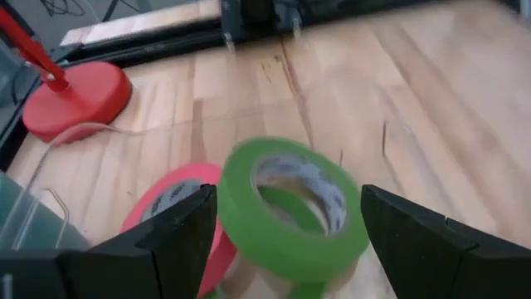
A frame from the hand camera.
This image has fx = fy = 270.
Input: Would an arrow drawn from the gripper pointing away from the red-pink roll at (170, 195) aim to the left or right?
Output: right
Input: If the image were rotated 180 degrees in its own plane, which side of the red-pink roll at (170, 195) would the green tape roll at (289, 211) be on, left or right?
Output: left
